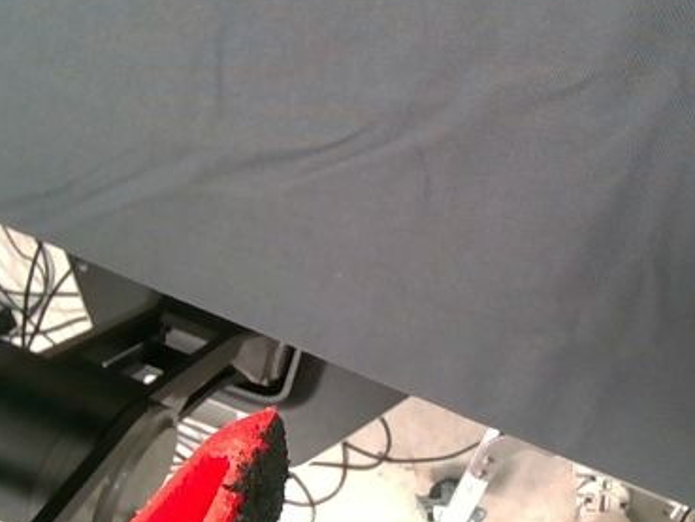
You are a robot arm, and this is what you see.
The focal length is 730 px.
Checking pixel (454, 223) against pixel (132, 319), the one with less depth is pixel (454, 223).
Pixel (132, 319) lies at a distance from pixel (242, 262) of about 60.1 centimetres.
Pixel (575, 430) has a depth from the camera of 25.4 centimetres.
